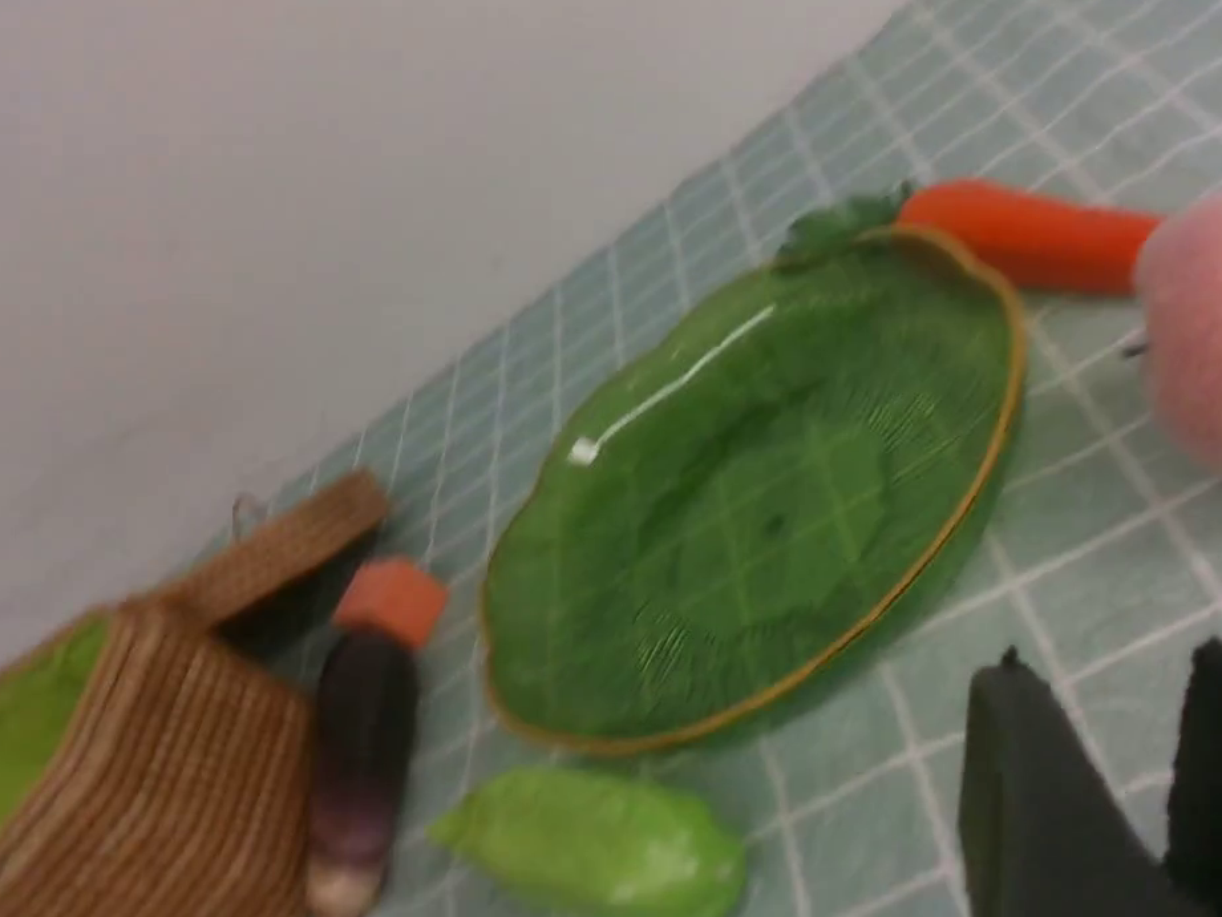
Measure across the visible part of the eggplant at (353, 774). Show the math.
Real span ≈ 4.0 cm
Edges: (311, 769), (406, 781)
Span in the image = √((406 - 311)² + (781 - 769)²) = 96 px
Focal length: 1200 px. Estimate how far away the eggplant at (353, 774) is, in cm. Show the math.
Depth = focal length × real span / span in the image = 1200 × 4.0 / 96 = 50.0 cm
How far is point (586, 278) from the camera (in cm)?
78.5
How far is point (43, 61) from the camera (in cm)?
70.5
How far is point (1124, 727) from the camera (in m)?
0.315
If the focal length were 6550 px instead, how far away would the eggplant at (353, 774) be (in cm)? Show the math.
Depth = focal length × real span / span in the image = 6550 × 4.0 / 96 = 272.9 cm
